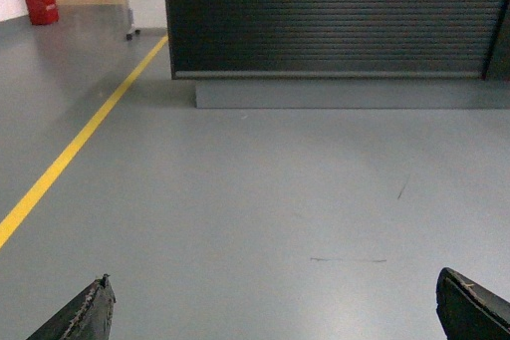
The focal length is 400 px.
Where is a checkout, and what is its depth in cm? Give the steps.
Location: (338, 10)
Opposite edges: (166, 11), (501, 11)
Size in the image = 501 - 166 = 335 px
Actual size: about 132.8 cm
Distance = focal length * actual size / size in the image = 400 * 132.8 / 335 = 158.6 cm
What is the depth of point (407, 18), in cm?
159.1
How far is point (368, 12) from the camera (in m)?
1.581
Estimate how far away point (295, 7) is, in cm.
157.2
